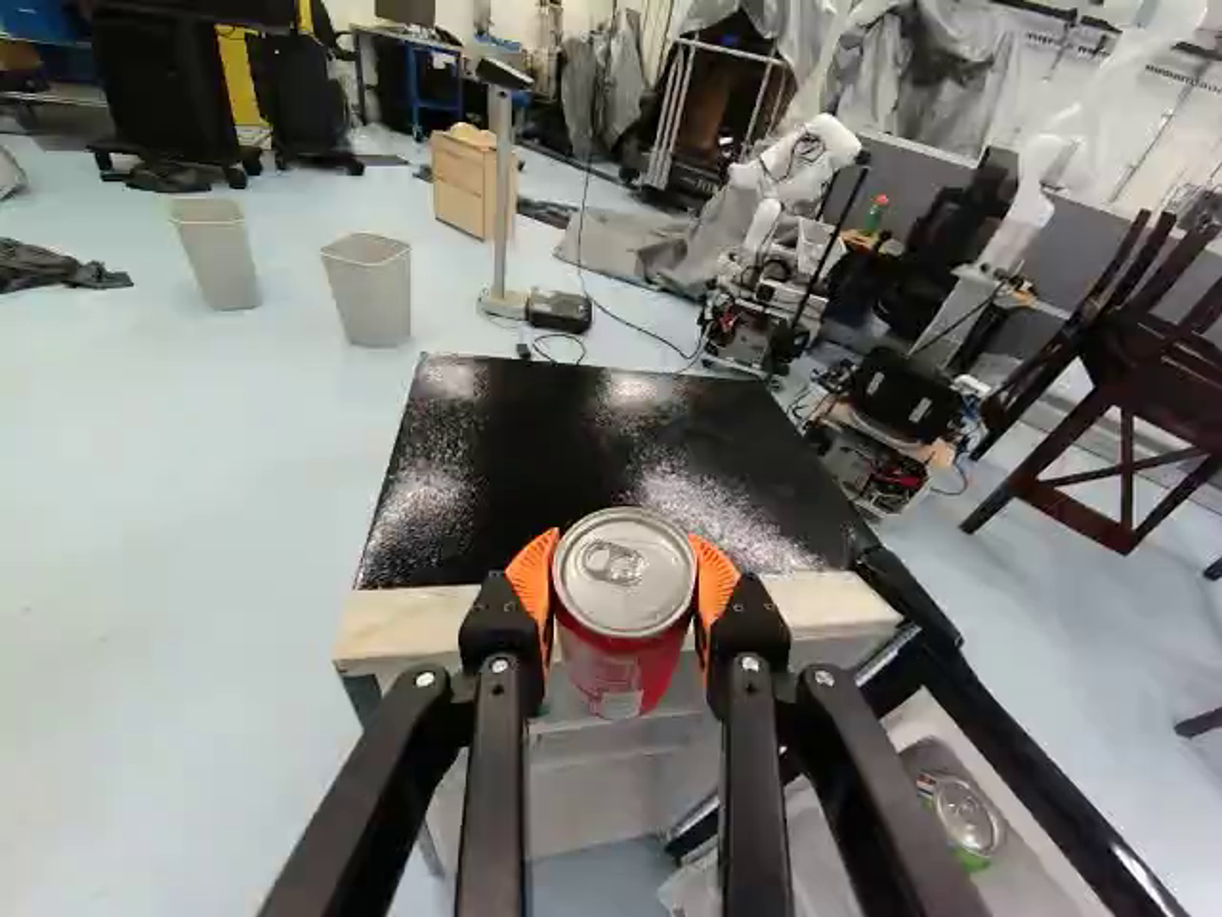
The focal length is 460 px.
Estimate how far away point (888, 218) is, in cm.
265.1
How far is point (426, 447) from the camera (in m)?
0.426
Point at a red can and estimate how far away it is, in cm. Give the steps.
Position in the image: (621, 564)
Opposite edges: (558, 613), (688, 613)
Size in the image = 688 - 558 = 130 px
True size: about 4.3 cm
Distance = focal length * true size / size in the image = 460 * 4.3 / 130 = 15.2 cm
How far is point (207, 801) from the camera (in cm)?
78.5
